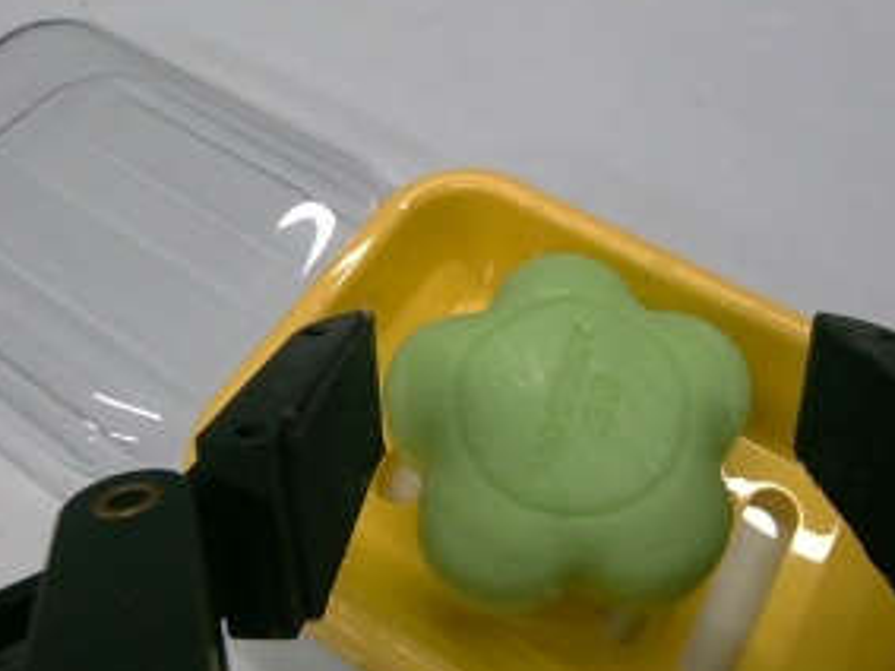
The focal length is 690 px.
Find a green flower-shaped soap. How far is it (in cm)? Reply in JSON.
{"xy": [567, 447], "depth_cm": 10.8}
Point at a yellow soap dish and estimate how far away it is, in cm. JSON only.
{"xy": [494, 242], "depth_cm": 15.3}
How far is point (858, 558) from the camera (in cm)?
13.3
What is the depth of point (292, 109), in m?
0.21
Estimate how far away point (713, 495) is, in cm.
10.8
